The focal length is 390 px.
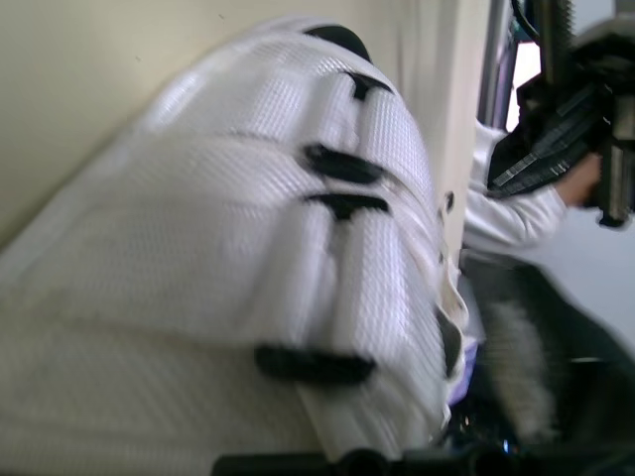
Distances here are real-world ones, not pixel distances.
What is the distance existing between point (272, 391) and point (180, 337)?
23 mm

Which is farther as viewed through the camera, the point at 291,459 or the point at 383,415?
the point at 383,415

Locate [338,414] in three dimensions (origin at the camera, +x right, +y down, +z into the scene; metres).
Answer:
(0.004, 0.038, 0.083)

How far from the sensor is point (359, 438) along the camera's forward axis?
80mm

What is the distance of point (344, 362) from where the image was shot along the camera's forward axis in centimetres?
8.3

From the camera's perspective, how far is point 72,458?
85 mm

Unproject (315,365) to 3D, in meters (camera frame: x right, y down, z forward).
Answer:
(-0.001, 0.028, 0.086)

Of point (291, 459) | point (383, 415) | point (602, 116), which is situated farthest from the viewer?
point (602, 116)

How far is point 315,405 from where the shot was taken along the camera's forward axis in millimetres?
82

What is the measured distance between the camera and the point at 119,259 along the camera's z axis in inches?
3.38

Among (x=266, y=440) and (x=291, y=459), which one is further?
(x=266, y=440)

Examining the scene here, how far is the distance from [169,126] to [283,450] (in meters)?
0.089

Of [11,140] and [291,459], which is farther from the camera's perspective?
[11,140]

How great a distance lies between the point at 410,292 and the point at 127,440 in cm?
7.2

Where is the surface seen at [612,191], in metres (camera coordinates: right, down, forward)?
(0.136, -0.022, 0.177)

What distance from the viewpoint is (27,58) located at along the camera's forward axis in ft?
0.314

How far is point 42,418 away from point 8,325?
21 millimetres

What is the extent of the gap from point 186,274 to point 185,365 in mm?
19

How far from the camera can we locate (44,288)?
0.087m

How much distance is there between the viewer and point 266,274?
8.5 cm

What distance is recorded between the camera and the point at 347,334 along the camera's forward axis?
0.270 ft

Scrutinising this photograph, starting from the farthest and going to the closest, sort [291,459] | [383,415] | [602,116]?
[602,116], [383,415], [291,459]

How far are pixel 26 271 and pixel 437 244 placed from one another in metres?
0.103
